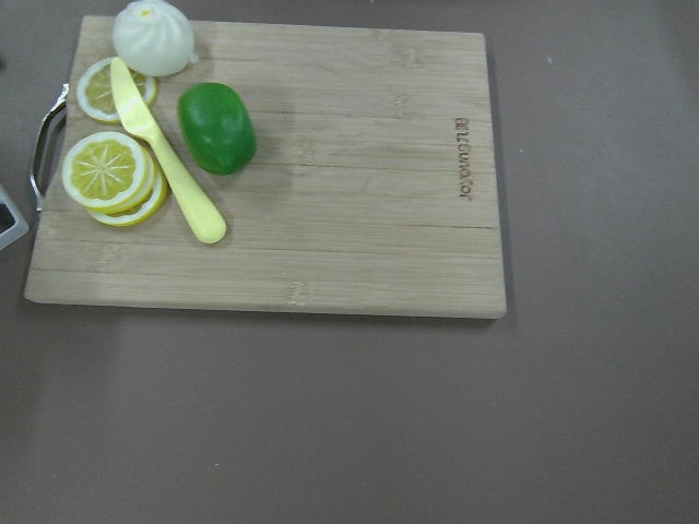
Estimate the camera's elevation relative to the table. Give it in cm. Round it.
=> 36 centimetres
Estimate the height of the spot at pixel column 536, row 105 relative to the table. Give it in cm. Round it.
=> 0 centimetres
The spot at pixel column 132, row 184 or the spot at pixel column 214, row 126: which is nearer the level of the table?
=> the spot at pixel column 132, row 184
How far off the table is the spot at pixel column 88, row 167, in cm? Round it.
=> 3 centimetres
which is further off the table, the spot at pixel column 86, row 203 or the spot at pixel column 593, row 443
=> the spot at pixel column 86, row 203
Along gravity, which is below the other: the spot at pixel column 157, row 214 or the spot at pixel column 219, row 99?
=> the spot at pixel column 157, row 214
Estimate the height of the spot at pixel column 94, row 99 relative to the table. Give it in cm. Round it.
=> 2 centimetres
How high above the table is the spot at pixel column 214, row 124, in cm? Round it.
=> 6 centimetres
